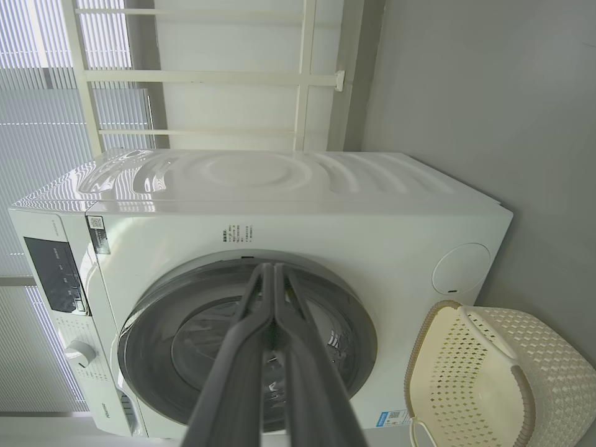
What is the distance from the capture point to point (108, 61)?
985 millimetres

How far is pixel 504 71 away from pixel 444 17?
256mm

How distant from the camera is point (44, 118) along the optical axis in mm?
1070

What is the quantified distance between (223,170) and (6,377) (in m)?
2.185

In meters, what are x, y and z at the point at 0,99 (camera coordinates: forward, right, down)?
(1.011, -1.143, -0.484)

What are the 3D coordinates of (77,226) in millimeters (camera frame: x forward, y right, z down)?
(398, -314, 5)

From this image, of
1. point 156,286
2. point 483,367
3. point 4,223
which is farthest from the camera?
point 4,223

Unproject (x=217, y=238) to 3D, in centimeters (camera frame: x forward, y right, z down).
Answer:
(43.9, -11.8, 2.3)

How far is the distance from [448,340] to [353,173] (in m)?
0.343

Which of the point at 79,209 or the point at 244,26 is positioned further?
the point at 244,26

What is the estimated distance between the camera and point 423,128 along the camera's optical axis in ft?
2.585

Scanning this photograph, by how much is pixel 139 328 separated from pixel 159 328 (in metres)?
0.031

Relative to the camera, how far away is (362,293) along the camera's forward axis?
0.526 meters

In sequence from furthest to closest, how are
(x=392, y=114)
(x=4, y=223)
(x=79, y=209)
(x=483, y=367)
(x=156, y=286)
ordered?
(x=4, y=223)
(x=392, y=114)
(x=483, y=367)
(x=156, y=286)
(x=79, y=209)

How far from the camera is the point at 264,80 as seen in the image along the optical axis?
39.63 inches

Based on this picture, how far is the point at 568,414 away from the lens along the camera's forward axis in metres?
0.358

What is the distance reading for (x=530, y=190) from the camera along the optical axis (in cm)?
50.0

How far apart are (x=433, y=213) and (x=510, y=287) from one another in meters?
0.196

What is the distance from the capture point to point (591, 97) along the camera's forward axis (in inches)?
15.96

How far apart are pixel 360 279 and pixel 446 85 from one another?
498mm

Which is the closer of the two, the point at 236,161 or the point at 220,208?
the point at 220,208

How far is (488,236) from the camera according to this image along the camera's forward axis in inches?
20.04
